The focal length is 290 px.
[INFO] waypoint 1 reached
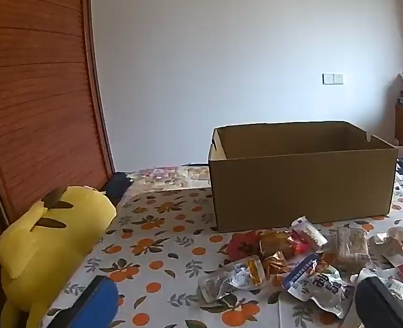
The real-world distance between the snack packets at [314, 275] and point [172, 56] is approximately 2.11 m.
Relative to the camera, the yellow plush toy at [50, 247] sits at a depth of 0.58 m.
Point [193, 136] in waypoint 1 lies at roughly 2.32 m from the camera.
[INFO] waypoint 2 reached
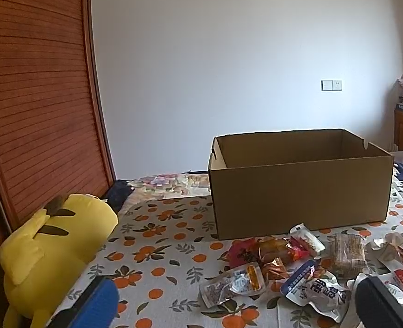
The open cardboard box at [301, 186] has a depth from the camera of 0.42 m.
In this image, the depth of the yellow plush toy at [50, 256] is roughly 0.58 m.
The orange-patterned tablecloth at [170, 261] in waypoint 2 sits 0.42 m from the camera.
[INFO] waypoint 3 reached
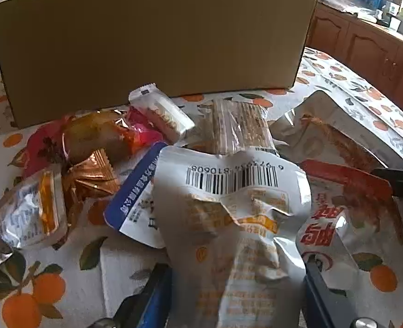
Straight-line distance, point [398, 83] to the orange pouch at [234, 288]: 1.55 m.
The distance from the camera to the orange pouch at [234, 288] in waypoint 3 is 0.09 m.
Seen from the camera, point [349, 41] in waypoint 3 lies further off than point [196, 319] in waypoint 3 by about 1.35 m.
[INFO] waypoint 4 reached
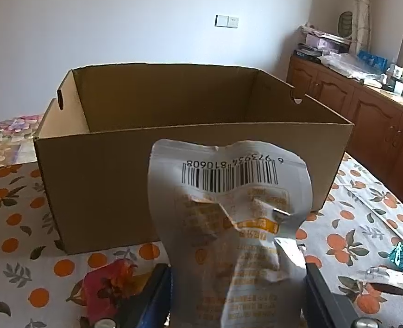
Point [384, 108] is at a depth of 1.34 m.
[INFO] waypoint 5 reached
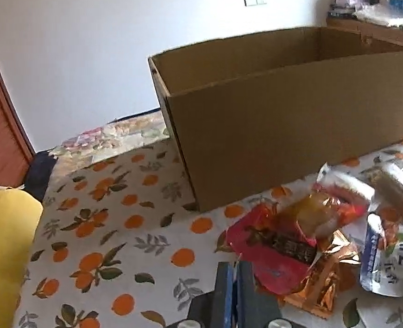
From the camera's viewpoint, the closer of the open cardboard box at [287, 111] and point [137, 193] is the open cardboard box at [287, 111].
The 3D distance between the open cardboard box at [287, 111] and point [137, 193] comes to 0.20 m.
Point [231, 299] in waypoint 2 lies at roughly 0.32 m from the camera.
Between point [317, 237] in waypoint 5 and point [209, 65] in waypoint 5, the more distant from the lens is point [209, 65] in waypoint 5.
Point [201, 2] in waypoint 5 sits 1.78 m from the camera.
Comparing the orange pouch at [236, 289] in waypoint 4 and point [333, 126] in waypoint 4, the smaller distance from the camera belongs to the orange pouch at [236, 289] in waypoint 4.
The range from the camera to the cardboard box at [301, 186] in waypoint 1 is 0.41 m.
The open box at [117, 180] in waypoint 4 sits 0.22 m from the camera.
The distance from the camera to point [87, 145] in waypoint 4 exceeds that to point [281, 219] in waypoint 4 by 0.09 m.
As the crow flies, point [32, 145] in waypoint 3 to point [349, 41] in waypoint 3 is 1.76 m.
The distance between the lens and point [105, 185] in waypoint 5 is 0.37 m.
